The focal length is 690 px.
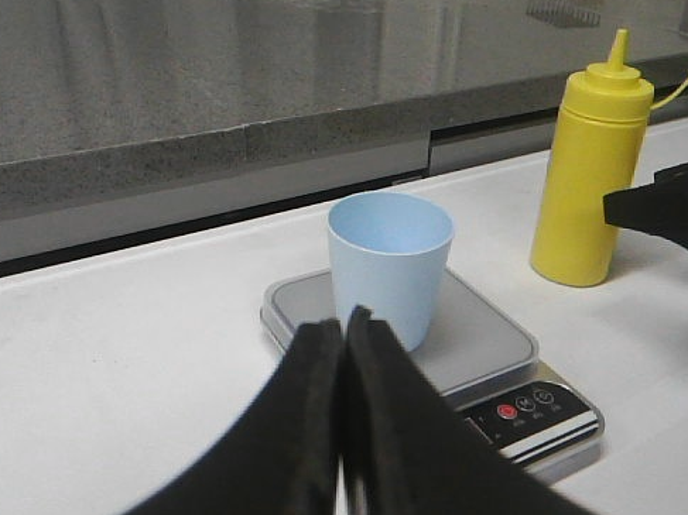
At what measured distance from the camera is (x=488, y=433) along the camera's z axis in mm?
404

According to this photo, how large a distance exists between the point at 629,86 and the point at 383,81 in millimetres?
290

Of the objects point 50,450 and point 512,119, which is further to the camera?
point 512,119

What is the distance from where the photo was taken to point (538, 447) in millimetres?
396

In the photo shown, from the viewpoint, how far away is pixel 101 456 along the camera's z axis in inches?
15.99

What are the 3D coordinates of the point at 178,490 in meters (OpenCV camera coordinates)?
(-0.016, 0.023, 0.071)

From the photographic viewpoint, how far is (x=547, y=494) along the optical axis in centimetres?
7.0

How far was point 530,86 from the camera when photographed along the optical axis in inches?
29.47

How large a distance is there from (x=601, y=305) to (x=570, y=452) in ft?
0.61

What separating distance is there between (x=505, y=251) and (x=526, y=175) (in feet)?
0.57

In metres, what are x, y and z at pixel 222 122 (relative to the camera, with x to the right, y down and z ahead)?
(-0.106, -0.118, 0.596)

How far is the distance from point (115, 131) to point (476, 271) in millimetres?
322

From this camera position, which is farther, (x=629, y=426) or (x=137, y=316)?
(x=137, y=316)

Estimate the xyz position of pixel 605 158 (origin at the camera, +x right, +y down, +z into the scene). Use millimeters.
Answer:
(190, -72, 504)

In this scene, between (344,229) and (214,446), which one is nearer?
(214,446)

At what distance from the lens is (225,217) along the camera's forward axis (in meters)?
0.65

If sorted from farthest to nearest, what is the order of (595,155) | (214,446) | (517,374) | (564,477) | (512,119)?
1. (512,119)
2. (595,155)
3. (517,374)
4. (564,477)
5. (214,446)

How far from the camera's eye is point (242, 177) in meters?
0.63

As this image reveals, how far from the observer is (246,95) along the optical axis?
0.66m

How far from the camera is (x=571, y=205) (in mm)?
535

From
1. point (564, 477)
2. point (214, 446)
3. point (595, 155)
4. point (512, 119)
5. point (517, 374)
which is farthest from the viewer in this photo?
point (512, 119)

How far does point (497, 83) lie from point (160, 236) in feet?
1.25

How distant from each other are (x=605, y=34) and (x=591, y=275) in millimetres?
516
